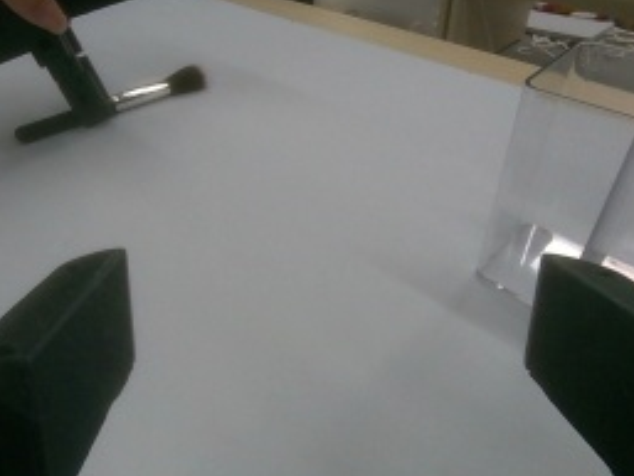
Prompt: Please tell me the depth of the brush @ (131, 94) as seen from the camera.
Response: Roughly 410 mm.

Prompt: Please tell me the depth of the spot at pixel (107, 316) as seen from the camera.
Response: Roughly 86 mm.

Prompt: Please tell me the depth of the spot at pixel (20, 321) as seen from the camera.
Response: Roughly 70 mm.

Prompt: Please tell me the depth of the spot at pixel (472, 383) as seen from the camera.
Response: Roughly 226 mm.

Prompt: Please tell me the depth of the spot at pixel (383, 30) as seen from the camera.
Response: Roughly 576 mm.

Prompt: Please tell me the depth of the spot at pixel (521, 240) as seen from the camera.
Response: Roughly 247 mm.

